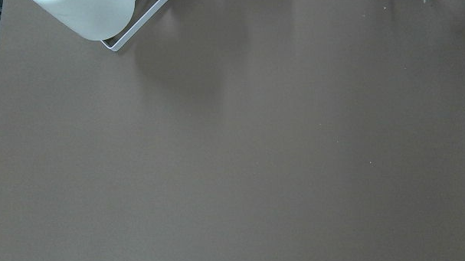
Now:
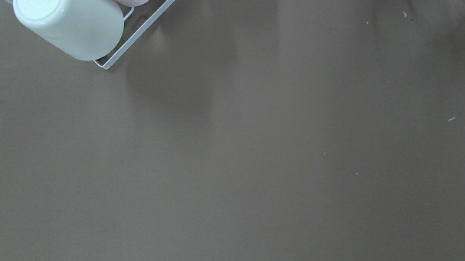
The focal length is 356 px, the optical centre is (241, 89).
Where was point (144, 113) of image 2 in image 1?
[153, 97]
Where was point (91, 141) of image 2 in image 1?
[99, 124]
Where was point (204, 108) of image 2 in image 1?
[215, 92]
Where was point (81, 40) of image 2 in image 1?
[91, 18]
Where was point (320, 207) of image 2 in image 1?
[332, 196]
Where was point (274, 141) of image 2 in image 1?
[286, 128]
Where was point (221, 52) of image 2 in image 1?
[232, 36]
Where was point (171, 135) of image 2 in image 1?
[180, 120]
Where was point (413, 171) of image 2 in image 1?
[428, 160]
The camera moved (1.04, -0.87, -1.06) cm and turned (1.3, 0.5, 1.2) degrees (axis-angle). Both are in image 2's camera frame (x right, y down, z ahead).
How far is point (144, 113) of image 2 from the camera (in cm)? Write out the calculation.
Same point in image 1: (153, 97)
Lens distortion: small
With the camera's turn undone = (153, 97) rotated by (-1.3, -0.5, -1.2) degrees = (150, 107)
Parallax in x = 150 - 144 = 6 px, too small to triangulate
Estimated depth: about 44.8 cm
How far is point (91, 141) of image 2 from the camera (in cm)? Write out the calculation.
Same point in image 1: (99, 124)
Lens distortion: small
With the camera's turn undone = (99, 124) rotated by (-1.3, -0.5, -1.2) degrees = (96, 135)
Parallax in y = 135 - 141 = -6 px, too small to triangulate
Estimated depth: about 44.8 cm
